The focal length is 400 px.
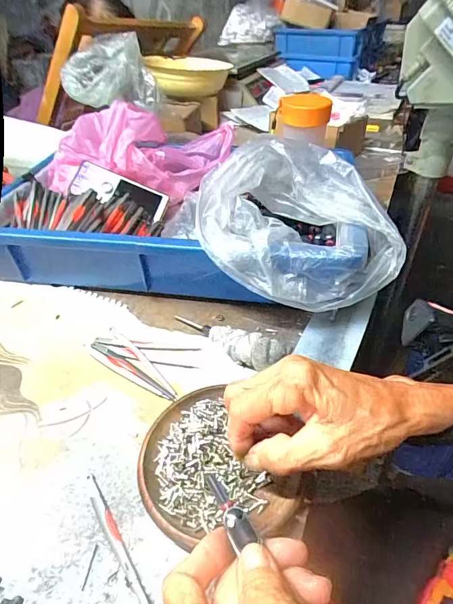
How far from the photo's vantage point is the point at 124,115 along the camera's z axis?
550 millimetres

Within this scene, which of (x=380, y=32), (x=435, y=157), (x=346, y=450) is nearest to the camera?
(x=346, y=450)

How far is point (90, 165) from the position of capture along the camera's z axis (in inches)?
20.64

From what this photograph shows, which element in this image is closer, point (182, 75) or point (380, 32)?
point (182, 75)

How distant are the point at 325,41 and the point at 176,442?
4.277 ft

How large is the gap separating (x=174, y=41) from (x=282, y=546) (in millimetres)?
1255

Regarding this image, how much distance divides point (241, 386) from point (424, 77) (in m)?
0.492

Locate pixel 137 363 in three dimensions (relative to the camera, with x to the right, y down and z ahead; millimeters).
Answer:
(-81, 56, 364)

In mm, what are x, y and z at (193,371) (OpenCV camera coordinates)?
(-29, 62, 359)

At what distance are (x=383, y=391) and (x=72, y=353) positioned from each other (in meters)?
0.275

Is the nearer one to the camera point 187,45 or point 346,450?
point 346,450

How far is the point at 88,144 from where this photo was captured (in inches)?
21.19

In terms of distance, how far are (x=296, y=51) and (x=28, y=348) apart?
1.221 m

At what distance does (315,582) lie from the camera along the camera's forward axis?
0.188 metres

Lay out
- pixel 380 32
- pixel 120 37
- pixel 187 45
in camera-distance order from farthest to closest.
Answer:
pixel 380 32
pixel 187 45
pixel 120 37

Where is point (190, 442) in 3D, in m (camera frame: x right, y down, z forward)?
(-0.026, 0.100, 0.285)

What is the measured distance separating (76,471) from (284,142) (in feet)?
1.157

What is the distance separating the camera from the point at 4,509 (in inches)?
10.62

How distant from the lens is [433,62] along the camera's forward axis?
0.493 meters

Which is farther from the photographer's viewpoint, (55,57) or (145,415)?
(55,57)

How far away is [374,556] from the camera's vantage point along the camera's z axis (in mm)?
342

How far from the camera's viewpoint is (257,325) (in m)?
0.406

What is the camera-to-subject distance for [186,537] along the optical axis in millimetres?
243
